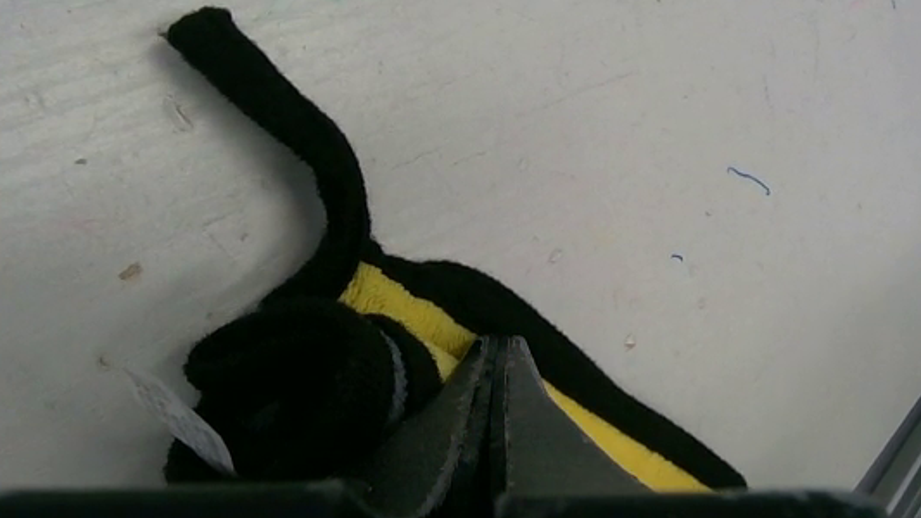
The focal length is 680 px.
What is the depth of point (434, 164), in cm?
15.2
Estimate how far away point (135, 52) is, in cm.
11.7
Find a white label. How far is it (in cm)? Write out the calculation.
Pixel: (156, 397)
Opposite edges: (125, 370), (233, 469)
Apparent size = √((233 − 125)² + (469 − 370)²) = 147 px
True size ≈ 2.5 cm
Distance from the camera = focal length × true size / apparent size = 680 × 2.5 / 147 = 11.6 cm
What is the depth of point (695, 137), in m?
0.207
